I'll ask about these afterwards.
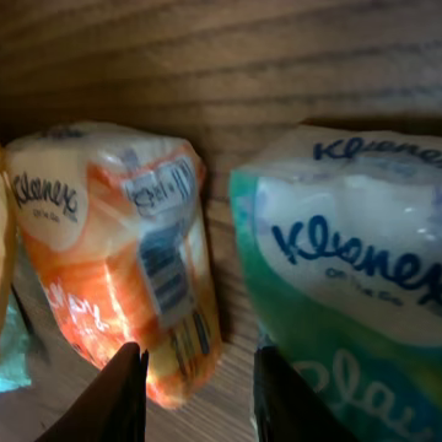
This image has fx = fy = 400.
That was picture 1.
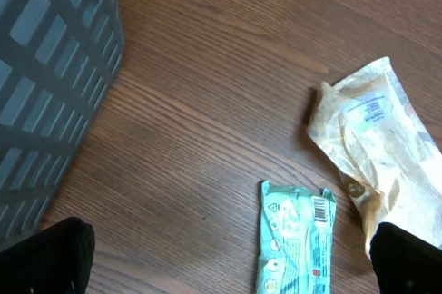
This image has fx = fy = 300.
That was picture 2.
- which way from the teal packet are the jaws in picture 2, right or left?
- left
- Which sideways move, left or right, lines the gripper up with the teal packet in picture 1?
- right
